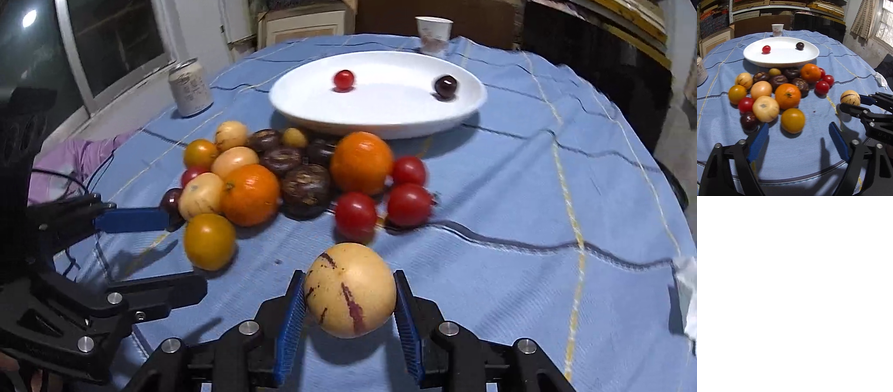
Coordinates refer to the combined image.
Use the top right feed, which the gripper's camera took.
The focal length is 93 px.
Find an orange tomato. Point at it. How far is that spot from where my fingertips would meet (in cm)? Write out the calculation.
Where the fingertips would meet: pixel (798, 123), depth ≈ 13.1 cm
Orange tomato: pixel (793, 120), depth ≈ 12.3 cm
Ahead = object depth - fingertip depth = 12.3 - 13.1 = -0.8 cm
Right of the fingertips ≈ -0.7 cm
Down from the fingertips ≈ -0.6 cm
Total distance = √(ahead² + right² + down²) = √((-0.8)² + (-0.7)² + (-0.6)²) = 1.2 cm
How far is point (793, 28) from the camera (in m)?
1.08
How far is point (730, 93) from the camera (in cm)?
13.6
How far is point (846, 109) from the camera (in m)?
0.14
